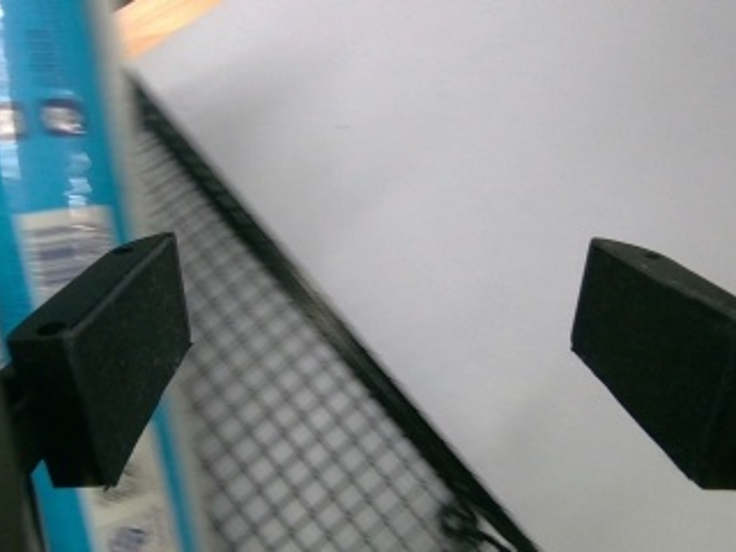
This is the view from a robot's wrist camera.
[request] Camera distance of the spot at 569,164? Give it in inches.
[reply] 11.8 in
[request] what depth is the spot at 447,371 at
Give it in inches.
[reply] 10.4 in
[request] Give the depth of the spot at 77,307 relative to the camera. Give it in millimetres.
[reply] 71 mm
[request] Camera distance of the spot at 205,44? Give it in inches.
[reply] 12.5 in
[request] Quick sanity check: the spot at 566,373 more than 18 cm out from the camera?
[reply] yes
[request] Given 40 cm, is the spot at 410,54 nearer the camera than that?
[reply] yes
